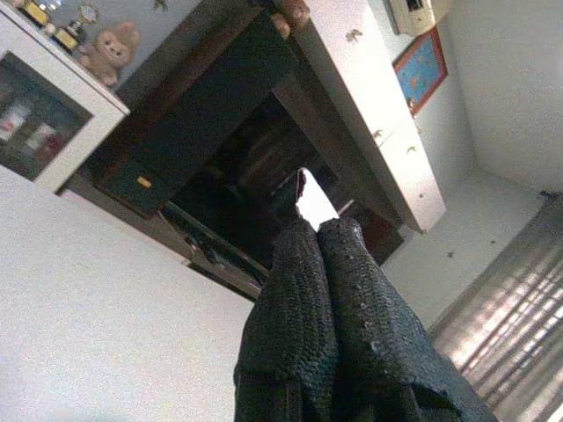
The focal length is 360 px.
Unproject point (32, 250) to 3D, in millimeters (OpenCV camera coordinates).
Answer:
(-299, 46, 419)

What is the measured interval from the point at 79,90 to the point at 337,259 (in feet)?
3.458

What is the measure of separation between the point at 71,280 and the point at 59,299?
0.175 feet

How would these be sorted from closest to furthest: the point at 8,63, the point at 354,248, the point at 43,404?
1. the point at 354,248
2. the point at 43,404
3. the point at 8,63

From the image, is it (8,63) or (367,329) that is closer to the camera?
(367,329)

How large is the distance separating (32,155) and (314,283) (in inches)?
44.07

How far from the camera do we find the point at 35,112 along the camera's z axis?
0.914 m

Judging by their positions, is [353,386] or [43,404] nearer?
[353,386]

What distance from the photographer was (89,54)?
1.216 meters

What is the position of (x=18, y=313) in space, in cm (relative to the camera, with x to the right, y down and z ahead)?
(-24.0, 9.2, 31.9)

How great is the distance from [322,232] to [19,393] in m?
0.290

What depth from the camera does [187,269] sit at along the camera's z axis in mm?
829

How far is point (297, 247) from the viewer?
75 millimetres

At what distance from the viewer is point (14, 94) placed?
2.879 ft

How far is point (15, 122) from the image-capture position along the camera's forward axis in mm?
903

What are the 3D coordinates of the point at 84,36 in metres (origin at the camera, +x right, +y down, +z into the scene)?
(-0.673, -0.585, 1.186)

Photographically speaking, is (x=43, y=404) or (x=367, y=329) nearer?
(x=367, y=329)

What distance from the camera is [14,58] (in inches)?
32.67

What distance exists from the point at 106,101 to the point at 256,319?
3.509 feet

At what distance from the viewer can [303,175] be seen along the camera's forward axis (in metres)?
0.117

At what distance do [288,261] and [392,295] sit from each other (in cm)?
2.1

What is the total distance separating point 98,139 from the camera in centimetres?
99.8

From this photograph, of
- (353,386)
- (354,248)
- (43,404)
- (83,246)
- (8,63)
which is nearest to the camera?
(353,386)
